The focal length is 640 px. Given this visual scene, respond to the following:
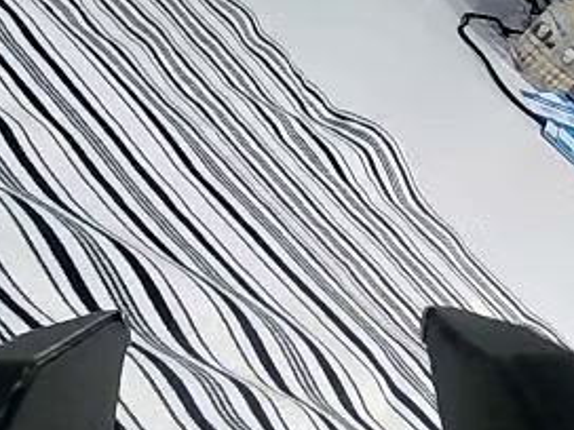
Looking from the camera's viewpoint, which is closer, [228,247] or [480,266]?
[228,247]

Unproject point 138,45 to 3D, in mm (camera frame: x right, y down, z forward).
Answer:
(-66, -74, 292)

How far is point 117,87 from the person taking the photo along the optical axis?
0.841 feet

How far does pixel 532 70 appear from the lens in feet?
2.109

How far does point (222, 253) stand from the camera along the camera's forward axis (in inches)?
8.87

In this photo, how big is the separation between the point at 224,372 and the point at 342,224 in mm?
115

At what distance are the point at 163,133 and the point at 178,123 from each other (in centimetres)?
1.2

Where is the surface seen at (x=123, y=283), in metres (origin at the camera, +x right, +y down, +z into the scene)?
(-0.048, 0.020, 0.185)

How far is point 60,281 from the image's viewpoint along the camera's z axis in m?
0.173

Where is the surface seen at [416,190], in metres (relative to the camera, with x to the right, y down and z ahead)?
(0.068, -0.012, 0.342)

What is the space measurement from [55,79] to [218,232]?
8.1 cm

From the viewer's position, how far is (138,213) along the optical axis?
217 mm

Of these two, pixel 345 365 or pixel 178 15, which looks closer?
pixel 345 365

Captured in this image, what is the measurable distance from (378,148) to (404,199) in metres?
0.037

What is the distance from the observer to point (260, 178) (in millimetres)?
276

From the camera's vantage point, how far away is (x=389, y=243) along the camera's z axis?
0.294 meters

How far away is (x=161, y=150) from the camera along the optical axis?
0.806ft

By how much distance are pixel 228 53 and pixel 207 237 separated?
13.8 cm

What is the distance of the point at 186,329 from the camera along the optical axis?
0.190 meters

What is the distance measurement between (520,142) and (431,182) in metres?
0.175
